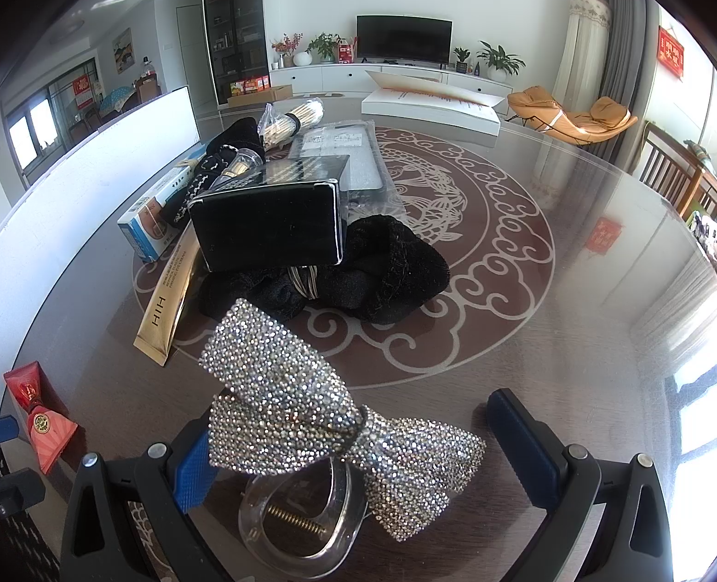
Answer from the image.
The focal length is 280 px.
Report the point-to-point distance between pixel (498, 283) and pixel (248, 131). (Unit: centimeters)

20.6 centimeters

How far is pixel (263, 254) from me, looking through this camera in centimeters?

10.2 centimeters

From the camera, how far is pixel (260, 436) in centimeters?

6.4 centimeters

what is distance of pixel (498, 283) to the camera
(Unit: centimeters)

15.2 centimeters

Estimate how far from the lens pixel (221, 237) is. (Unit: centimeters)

9.8 centimeters

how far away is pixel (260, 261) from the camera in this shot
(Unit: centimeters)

10.4 centimeters

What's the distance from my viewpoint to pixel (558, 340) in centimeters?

12.6 centimeters

